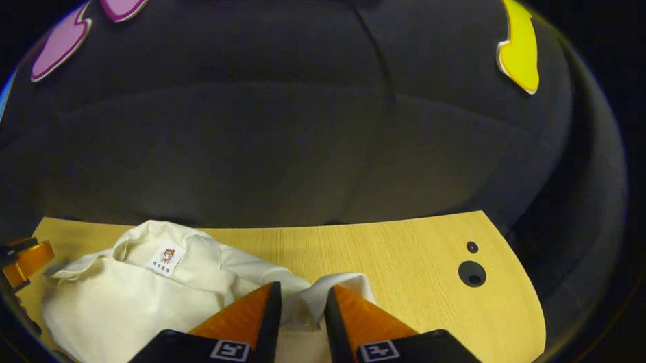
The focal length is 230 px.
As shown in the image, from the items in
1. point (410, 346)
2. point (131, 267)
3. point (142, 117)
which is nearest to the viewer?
point (410, 346)

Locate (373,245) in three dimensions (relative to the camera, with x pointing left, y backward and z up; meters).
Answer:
(-0.075, -0.300, -0.104)

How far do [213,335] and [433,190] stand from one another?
0.325 metres

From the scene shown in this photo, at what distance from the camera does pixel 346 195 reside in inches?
10.93

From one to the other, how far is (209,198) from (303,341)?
0.699 ft

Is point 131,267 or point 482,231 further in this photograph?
point 482,231

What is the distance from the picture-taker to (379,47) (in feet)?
0.480

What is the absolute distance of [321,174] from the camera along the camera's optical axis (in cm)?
24.3

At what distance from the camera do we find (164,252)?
23.8cm

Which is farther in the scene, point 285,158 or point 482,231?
point 482,231

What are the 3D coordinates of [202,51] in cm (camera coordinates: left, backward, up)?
(8.6, -11.9, 11.6)

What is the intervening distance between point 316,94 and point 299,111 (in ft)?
0.076

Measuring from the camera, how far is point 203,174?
0.212m

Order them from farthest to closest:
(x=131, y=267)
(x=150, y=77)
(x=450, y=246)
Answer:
(x=450, y=246), (x=131, y=267), (x=150, y=77)

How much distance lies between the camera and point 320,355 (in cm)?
13.9

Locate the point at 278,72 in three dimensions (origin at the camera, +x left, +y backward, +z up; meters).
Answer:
(0.032, -0.150, 0.099)

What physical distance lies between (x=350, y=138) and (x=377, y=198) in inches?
4.74

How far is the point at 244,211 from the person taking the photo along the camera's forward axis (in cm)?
27.3

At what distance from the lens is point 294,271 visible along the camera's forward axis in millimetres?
255

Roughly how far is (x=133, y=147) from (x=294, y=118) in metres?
0.174

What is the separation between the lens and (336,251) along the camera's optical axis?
0.942ft

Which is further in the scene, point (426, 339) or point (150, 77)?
point (150, 77)

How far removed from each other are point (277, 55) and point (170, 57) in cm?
8.7
